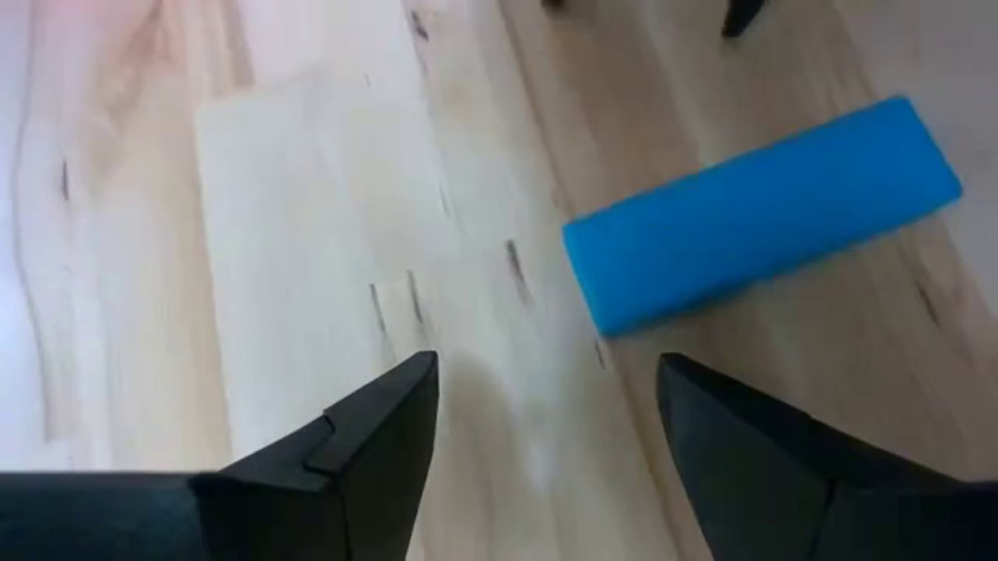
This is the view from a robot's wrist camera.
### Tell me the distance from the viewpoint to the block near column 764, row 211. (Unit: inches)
It's 4.2 inches away.

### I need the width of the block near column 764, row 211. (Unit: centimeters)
Best guess: 2.7 centimeters.

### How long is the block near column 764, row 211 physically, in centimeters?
I'd guess 7.9 centimeters.

